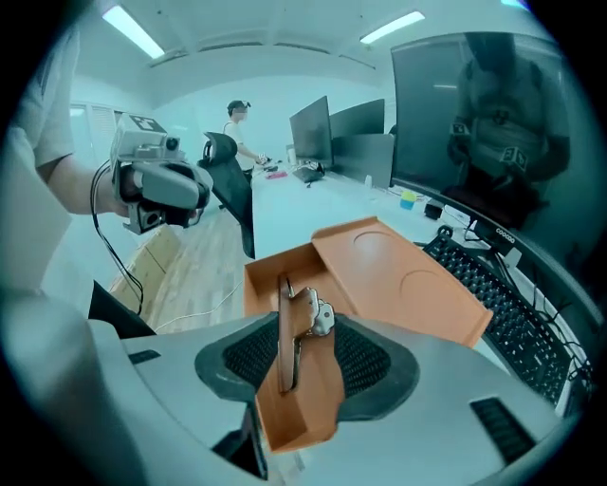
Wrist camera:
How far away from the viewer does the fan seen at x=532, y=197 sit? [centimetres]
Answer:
not visible
Pixel x=303, y=264 — depth? [centimetres]
Answer:
26.7
What's the camera's distance to pixel x=380, y=146? [centimetres]
Answer:
52.4
Say the depth of the flat orange lid seen at x=408, y=276. [centimetres]
Answer:
15.9
